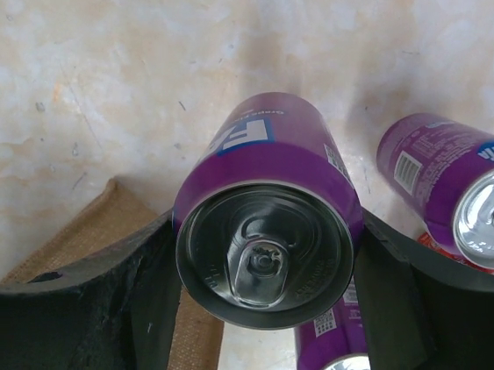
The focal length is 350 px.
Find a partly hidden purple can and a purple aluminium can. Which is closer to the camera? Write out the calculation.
Partly hidden purple can: pixel (330, 341), depth ≈ 19.1 cm
Purple aluminium can: pixel (268, 216), depth ≈ 10.2 cm
Comparison: 10.2 < 19.1
Closer to the camera: purple aluminium can
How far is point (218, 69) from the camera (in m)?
0.25
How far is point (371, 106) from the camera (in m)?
0.26
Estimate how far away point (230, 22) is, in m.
0.24
